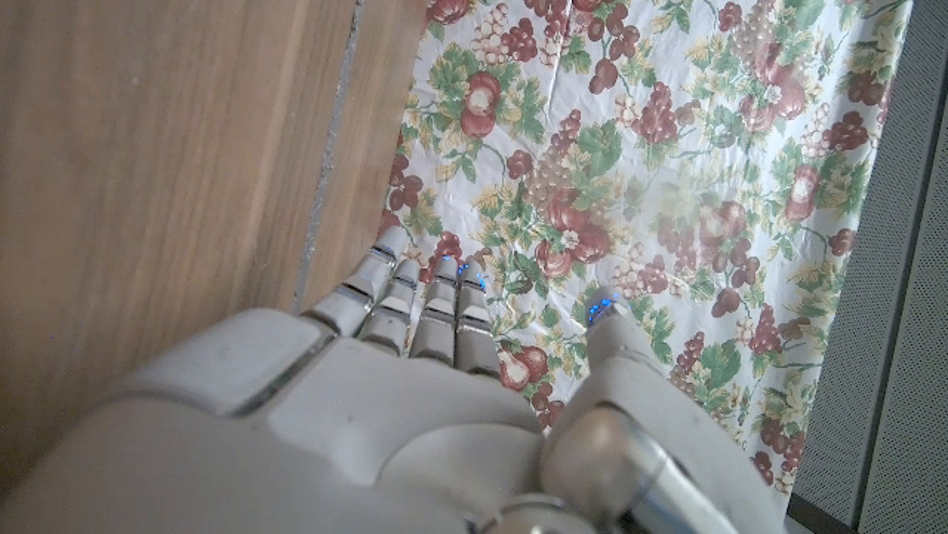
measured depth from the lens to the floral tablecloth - 56.3 cm
